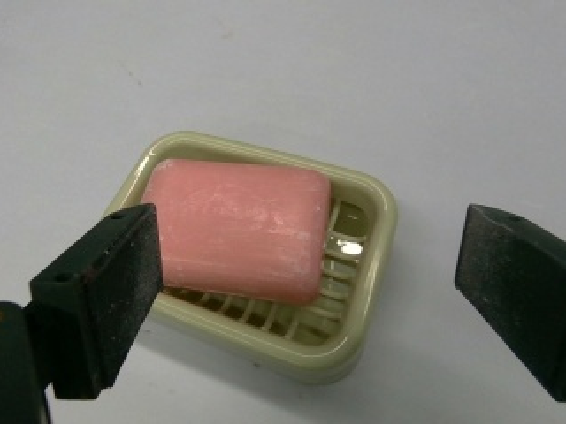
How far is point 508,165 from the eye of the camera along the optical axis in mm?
197

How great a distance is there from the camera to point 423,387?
15.4cm

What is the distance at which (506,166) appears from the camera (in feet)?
0.65

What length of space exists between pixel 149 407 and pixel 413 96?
21.0 centimetres

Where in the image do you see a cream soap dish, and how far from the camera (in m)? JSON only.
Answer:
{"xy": [363, 292], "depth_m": 0.141}

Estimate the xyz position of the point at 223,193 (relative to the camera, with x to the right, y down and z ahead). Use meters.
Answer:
(-0.023, -0.007, 0.151)

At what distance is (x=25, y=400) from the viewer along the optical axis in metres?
0.05

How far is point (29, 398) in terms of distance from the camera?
4.7cm

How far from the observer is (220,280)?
0.14 m

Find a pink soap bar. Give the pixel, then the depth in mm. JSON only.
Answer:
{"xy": [244, 230], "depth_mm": 143}

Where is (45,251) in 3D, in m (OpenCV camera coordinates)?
(-0.127, 0.021, 0.202)

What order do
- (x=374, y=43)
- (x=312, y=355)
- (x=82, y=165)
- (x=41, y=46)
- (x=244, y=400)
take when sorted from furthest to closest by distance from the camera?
(x=41, y=46) → (x=374, y=43) → (x=82, y=165) → (x=244, y=400) → (x=312, y=355)

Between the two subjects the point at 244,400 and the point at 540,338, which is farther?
the point at 244,400

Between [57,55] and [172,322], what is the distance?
0.24 metres

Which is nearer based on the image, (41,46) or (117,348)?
(117,348)

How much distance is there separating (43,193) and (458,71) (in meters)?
0.26

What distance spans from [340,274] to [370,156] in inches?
3.17

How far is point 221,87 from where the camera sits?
0.25m

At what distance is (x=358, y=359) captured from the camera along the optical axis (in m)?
0.16
